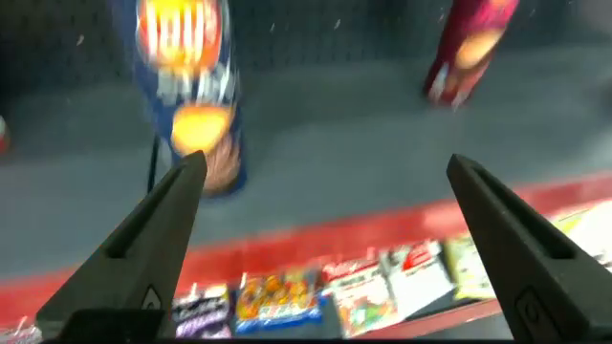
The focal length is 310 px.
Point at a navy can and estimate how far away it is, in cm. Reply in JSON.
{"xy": [175, 32], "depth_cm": 18.3}
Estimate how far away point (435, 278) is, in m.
0.66
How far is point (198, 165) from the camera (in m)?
0.12
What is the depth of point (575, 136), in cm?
39.2
